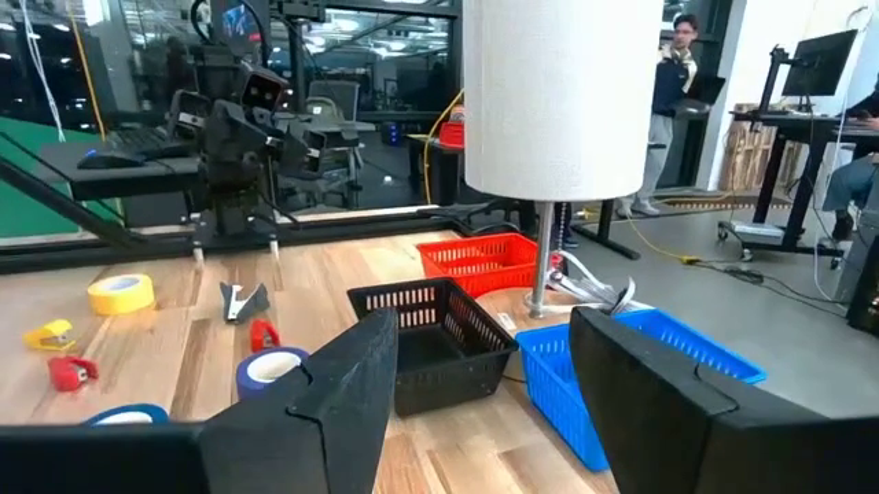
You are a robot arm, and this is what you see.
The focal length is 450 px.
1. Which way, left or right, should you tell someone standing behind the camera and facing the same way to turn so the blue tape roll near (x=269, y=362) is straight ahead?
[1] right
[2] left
2
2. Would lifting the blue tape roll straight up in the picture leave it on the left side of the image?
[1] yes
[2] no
1
